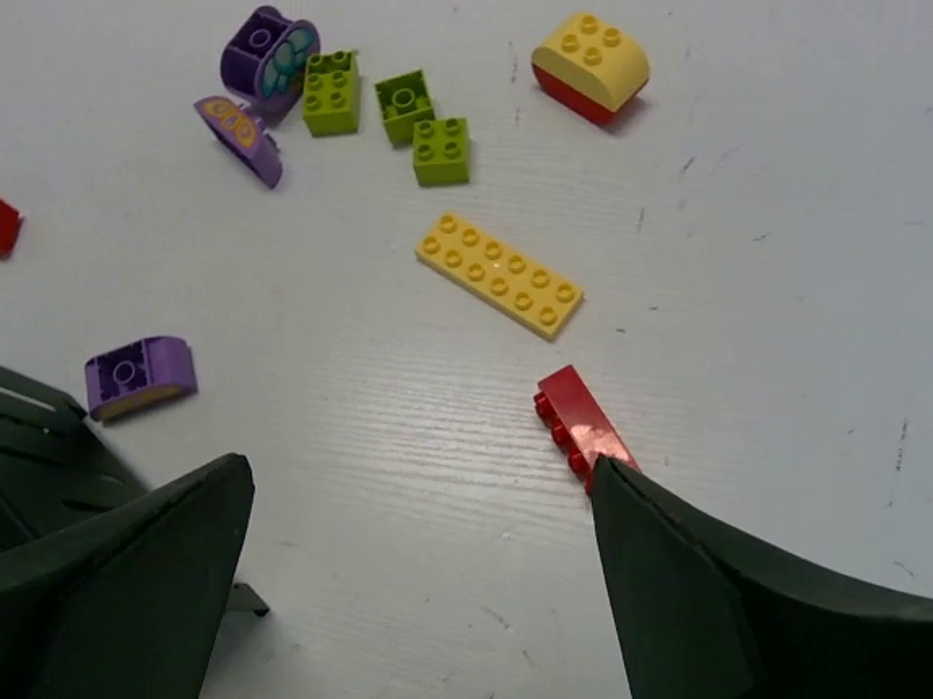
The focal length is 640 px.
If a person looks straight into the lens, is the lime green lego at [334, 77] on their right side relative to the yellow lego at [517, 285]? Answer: Yes.
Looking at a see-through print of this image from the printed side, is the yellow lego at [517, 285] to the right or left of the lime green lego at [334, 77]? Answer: Right.
